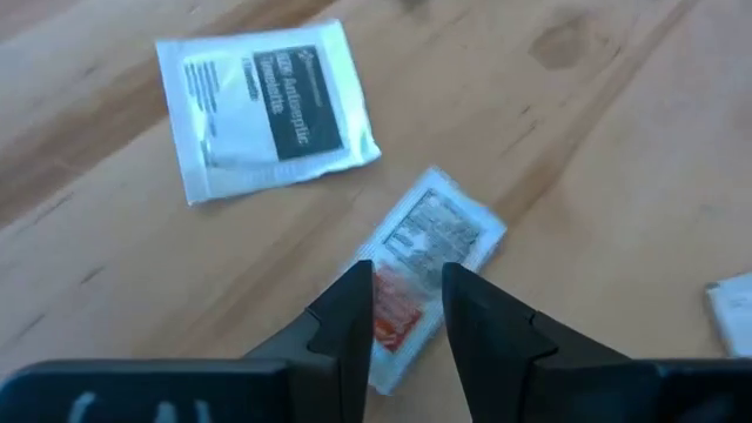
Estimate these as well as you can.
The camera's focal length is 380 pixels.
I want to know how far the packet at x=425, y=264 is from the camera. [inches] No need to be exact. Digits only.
5
